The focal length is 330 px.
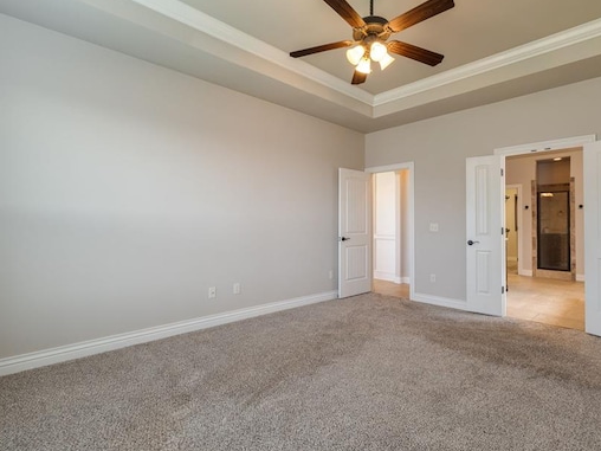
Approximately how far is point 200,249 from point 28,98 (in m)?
1.99

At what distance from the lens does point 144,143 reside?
3.44 metres

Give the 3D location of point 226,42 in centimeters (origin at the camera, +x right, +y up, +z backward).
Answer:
(-72, 181, -325)

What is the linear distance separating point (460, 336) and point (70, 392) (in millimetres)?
3475

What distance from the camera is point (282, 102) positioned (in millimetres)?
4380

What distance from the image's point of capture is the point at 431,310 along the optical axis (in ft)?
14.7

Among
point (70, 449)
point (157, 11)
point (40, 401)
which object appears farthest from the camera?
point (157, 11)

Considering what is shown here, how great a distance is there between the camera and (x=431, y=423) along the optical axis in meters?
1.98

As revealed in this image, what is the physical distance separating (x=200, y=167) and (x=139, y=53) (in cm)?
122

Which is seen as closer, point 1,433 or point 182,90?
point 1,433

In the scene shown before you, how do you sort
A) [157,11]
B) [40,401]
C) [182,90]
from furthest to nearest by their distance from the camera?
[182,90] > [157,11] > [40,401]

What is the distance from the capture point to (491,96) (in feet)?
13.0

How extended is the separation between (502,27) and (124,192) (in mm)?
3955

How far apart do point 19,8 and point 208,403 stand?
327cm

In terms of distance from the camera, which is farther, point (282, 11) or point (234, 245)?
point (234, 245)

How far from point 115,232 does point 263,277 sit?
1806mm

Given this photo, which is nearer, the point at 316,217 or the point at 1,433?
the point at 1,433

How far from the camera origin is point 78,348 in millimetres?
3112

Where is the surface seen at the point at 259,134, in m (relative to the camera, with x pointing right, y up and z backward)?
(-0.52, 1.20, -4.34)

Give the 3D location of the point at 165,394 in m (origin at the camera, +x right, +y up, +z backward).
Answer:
(-0.94, -1.18, -2.42)

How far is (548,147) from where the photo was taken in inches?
149

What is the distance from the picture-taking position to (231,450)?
1817mm

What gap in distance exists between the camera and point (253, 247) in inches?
169
